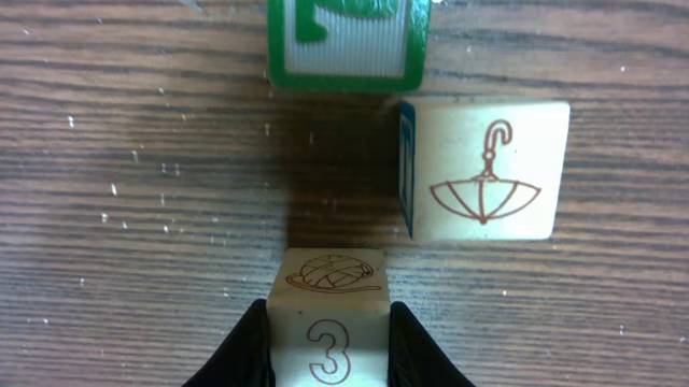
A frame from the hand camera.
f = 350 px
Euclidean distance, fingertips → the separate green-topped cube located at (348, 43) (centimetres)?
6.9 cm
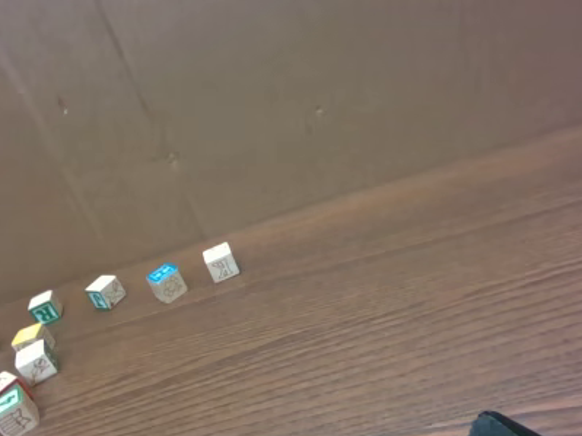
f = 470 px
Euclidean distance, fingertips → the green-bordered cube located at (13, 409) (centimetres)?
38.3 cm
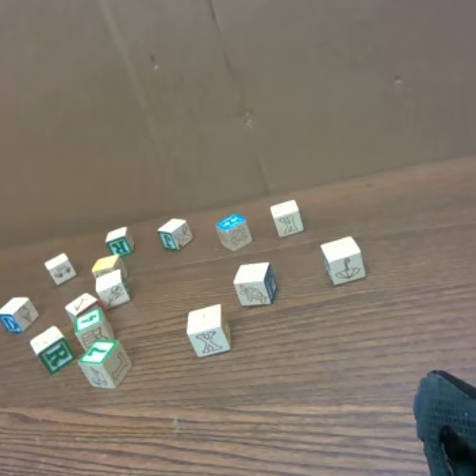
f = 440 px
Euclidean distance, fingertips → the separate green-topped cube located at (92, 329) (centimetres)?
36.0 cm
